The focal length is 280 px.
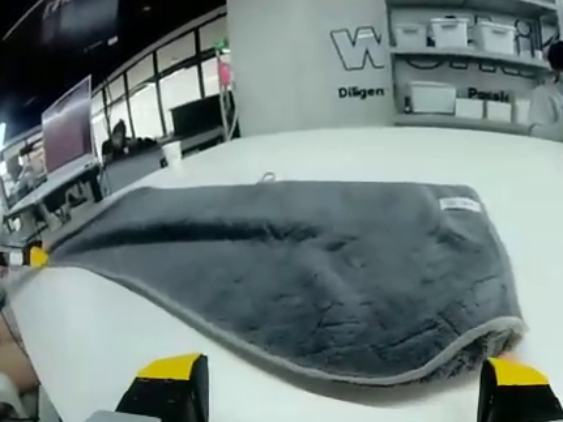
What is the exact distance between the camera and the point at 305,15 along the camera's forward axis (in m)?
2.362

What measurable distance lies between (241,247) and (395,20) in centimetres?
275.4

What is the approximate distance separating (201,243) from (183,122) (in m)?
4.051

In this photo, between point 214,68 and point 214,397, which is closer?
point 214,397

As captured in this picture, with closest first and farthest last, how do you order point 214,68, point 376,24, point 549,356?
point 549,356 → point 376,24 → point 214,68

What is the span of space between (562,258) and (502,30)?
7.167 feet

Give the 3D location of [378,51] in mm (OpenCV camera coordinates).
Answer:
(857, -1591, 2269)

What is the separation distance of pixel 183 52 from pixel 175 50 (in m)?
0.201

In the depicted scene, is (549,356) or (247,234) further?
(247,234)

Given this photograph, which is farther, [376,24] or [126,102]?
[126,102]

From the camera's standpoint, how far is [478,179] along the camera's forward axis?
38.0 centimetres

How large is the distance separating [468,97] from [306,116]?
1677 millimetres

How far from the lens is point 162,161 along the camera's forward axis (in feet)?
7.620

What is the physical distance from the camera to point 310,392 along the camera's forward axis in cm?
13.1

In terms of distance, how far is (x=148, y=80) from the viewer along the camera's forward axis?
13.806ft

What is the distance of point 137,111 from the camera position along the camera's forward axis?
4600mm

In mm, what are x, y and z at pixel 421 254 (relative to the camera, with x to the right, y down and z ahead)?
(119, 36, 214)

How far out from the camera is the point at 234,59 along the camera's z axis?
110.12 inches

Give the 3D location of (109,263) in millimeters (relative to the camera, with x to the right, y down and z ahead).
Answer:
(-240, 63, 321)

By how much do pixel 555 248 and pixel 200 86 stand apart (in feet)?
14.545

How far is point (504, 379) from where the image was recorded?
0.058 meters

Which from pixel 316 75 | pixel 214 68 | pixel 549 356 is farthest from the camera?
pixel 214 68

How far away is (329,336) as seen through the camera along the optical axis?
15.6 cm
